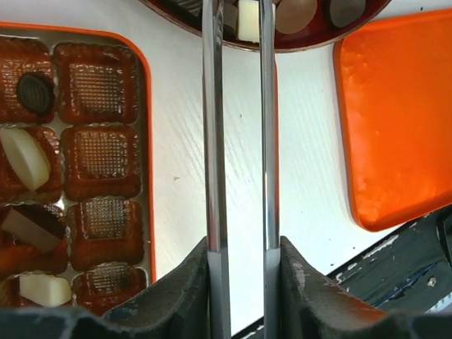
The chocolate at x=30, y=222 measures twenty-two millimetres across.
Physically, the chocolate at x=30, y=222 is about thirty-three millimetres in length.
Ranking the orange lid and the chocolate at x=30, y=222 by depth, the farther comes out as the orange lid.
